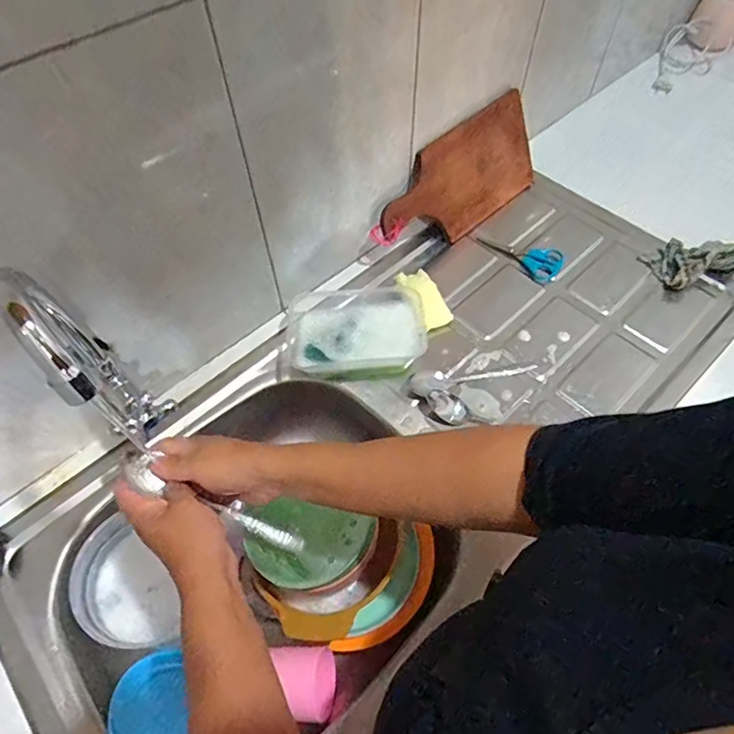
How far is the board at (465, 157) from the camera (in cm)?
74.7
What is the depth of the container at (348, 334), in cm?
66.0
